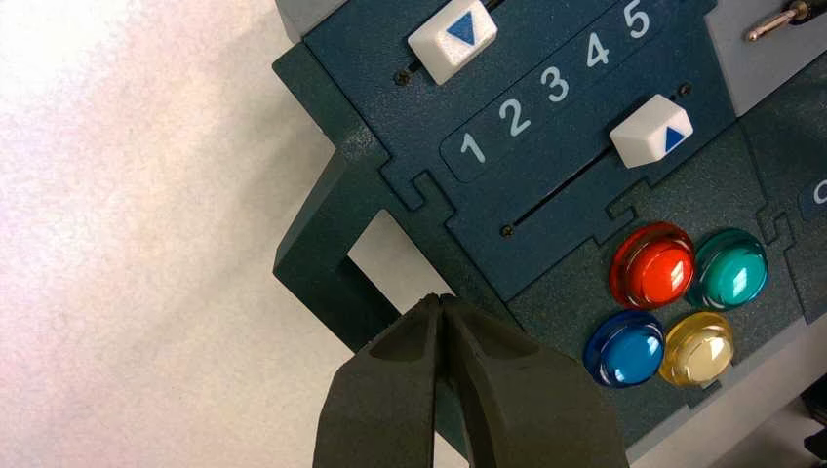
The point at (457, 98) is 3.5 inches above the table.
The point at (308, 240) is 3.5 inches above the table.
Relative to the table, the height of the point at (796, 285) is 3.5 inches.
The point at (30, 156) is 0.0 inches above the table.
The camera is 8.1 inches above the table.
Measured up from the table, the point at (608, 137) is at 3.5 inches.
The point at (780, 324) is 3.5 inches above the table.
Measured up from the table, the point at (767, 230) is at 3.5 inches.
